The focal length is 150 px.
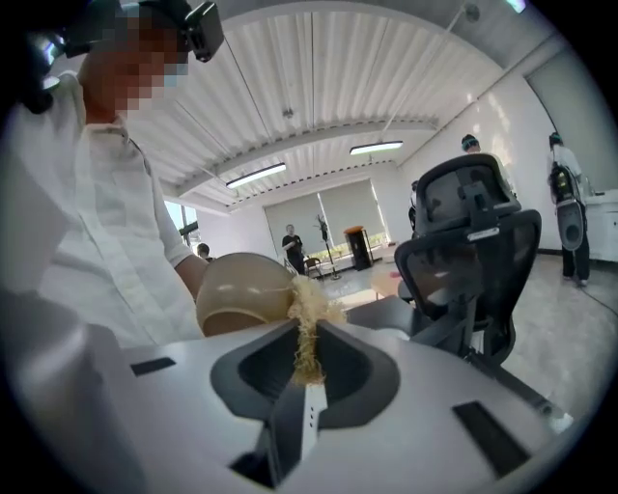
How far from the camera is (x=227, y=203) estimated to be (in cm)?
377.9

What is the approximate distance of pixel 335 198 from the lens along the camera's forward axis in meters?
3.964

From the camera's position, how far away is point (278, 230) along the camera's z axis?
399.7 cm

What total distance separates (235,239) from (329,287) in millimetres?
2929

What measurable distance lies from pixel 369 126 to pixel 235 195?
345.1 centimetres

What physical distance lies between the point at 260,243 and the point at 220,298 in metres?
4.085

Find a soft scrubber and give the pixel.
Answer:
(310, 304)

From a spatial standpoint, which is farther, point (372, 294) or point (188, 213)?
point (188, 213)

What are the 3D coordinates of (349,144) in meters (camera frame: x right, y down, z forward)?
(0.780, -2.167, 2.651)

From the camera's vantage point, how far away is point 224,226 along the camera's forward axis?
3.807 meters

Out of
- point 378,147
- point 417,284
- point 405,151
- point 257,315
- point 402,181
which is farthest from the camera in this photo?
point 402,181

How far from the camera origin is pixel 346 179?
3.884m

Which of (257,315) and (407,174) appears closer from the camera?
(257,315)

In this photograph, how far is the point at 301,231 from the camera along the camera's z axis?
4002 millimetres

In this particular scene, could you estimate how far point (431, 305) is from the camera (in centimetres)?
41.9

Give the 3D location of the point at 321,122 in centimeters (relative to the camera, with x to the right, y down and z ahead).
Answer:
(14.1, -195.6, 186.7)

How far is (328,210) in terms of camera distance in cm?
398.1

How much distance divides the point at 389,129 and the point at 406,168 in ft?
6.661
